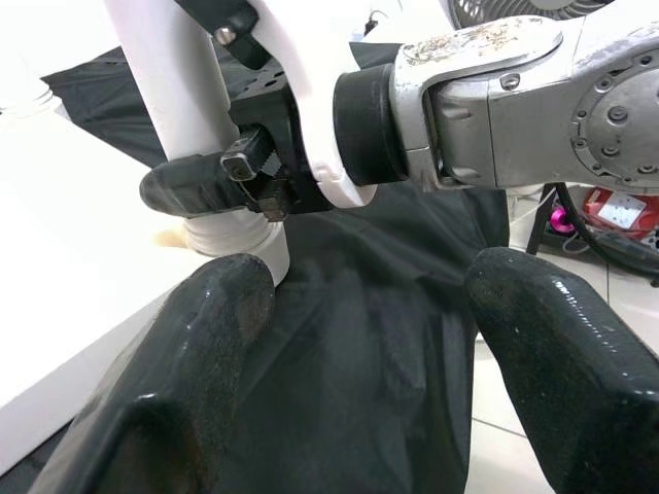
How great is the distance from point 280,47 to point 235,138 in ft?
0.18

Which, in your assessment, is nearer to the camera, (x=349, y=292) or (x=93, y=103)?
(x=349, y=292)

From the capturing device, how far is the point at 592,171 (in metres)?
0.13

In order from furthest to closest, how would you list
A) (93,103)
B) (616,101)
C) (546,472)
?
(93,103) > (616,101) > (546,472)

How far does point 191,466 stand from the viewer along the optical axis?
0.06 meters

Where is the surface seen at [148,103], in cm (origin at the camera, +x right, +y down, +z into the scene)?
(-7.4, -5.7, 16.8)

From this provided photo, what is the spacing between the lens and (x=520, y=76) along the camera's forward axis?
0.13 m

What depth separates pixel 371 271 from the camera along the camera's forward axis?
0.800ft

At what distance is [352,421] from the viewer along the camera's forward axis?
188mm

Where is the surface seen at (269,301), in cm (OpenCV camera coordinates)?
(-1.6, 1.4, 10.4)

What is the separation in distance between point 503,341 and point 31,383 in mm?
168

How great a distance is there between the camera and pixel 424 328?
216mm

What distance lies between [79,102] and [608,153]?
18.86 inches

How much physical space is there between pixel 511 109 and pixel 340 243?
147 mm

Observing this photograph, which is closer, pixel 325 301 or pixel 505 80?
pixel 505 80

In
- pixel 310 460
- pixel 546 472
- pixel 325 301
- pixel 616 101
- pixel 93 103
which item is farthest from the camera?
pixel 93 103

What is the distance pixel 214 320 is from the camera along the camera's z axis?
70mm

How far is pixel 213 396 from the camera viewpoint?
0.07 metres

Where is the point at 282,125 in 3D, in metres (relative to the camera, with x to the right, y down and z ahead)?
(-0.018, -0.042, 0.146)

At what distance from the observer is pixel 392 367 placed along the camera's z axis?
20.3 cm

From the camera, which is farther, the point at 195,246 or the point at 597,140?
the point at 195,246

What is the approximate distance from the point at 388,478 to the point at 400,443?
0.01 metres

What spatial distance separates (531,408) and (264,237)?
6.09 inches
